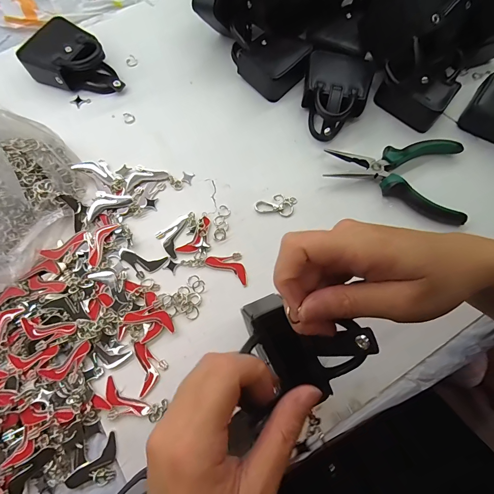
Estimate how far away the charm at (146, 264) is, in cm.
31.2
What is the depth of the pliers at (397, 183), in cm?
34.3
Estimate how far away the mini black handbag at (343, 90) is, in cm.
37.2
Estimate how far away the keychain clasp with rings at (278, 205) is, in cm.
33.8
